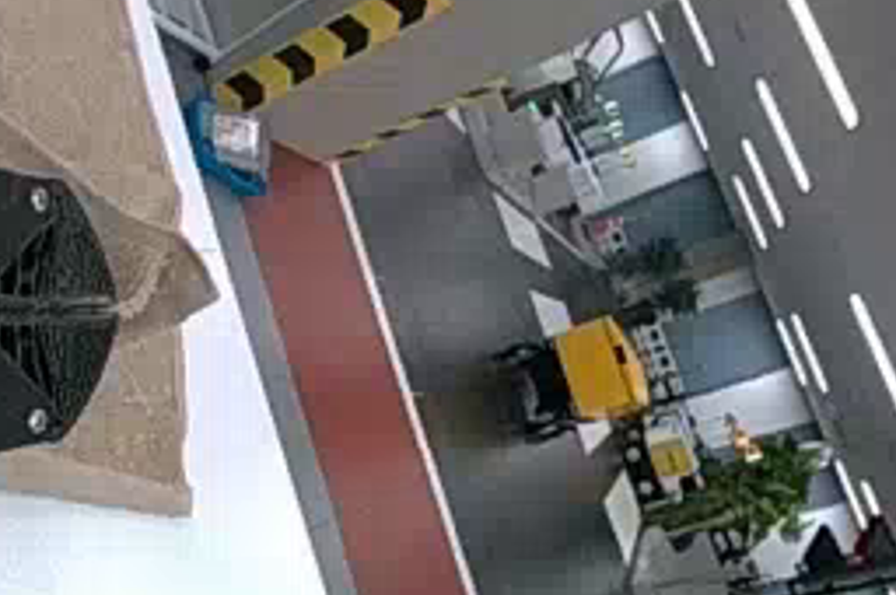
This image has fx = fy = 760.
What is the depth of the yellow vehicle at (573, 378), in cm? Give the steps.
Physical span ≈ 51.5 cm
Endpoints: (561, 338), (587, 422)
Span in the image = √((587 - 561)² + (422 - 338)²) = 88 px
Depth = focal length · physical span / span in the image = 760 · 51.5 / 88 = 444.8 cm
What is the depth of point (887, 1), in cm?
418.8
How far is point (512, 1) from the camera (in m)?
2.299
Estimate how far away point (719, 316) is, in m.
13.785
